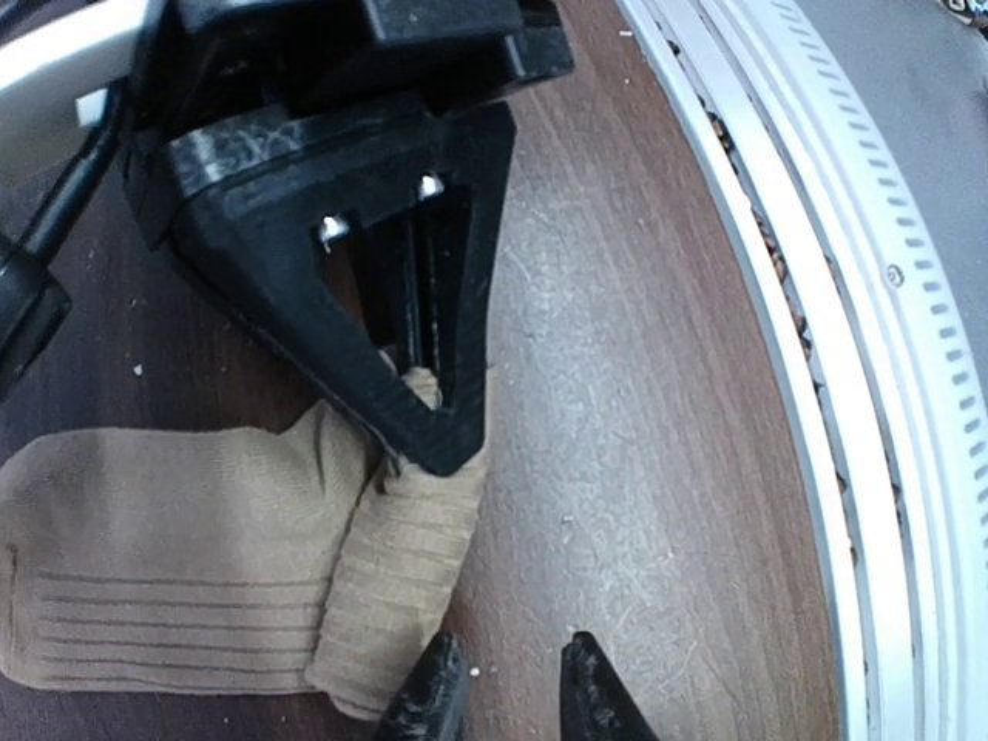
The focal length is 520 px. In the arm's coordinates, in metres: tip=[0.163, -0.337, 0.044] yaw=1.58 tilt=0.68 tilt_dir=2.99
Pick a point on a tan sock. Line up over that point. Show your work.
Tan sock: at (170, 559)
Where the gripper would land: (493, 616)
Offset right in the image: about -0.092 m
Offset up in the image: about 0.010 m
Image right, in the arm's axes = (cos(yaw), sin(yaw)) = (cos(1.58), sin(1.58)) = (-0.009, 1.000)
Image up, in the arm's axes = (-sin(yaw), cos(yaw)) = (-1.000, -0.009)
Move = offset right * image right + offset up * image up = -0.092 * (-0.009, 1.000) + 0.010 * (-1.000, -0.009) = (-0.009, -0.092) m
Goal = tip + move = (0.163, -0.337) + (-0.009, -0.092) = (0.154, -0.429) m
Distance to move = sqrt((-0.009)^2 + (-0.092)^2) = 0.092 m
Lined up before moving (within 0.02 m)? 0.092 >= 0.02, so no
